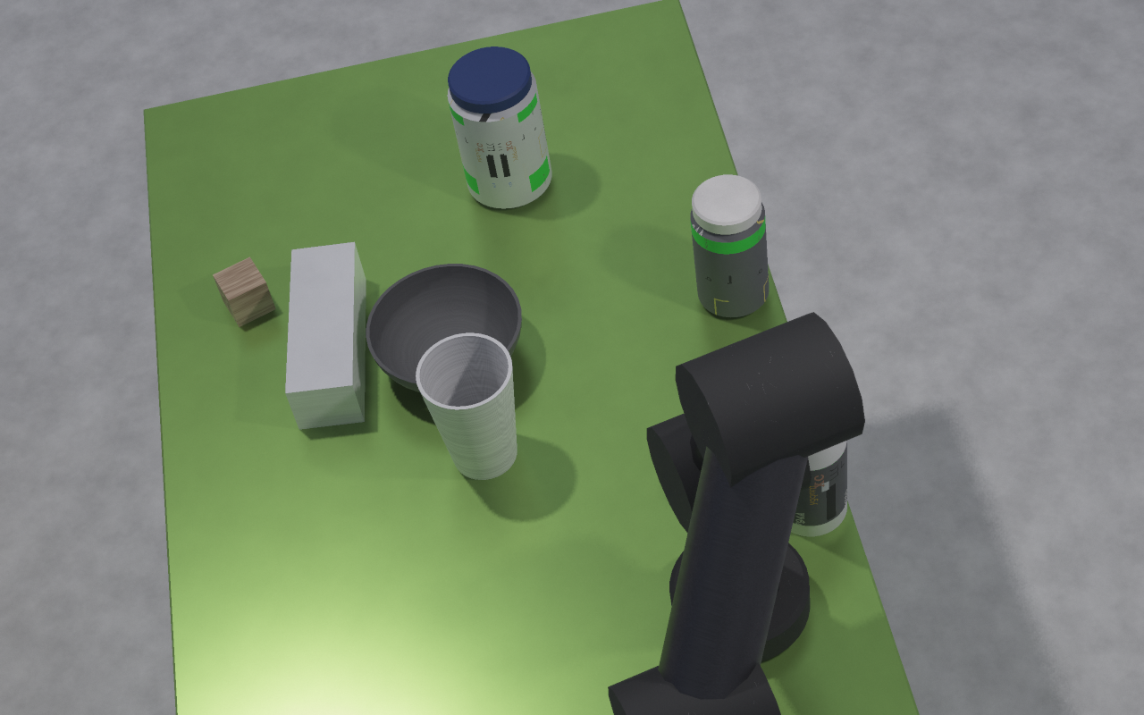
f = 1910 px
true width of the cube seen at (244, 291):
0.04 meters.
the cup seen at (468, 382) width, estimated:
0.07 meters.
the jar seen at (729, 246) - width:
0.06 meters.
depth at the jar seen at (729, 246):
1.56 meters.
the cup seen at (468, 382) length:
0.12 meters.
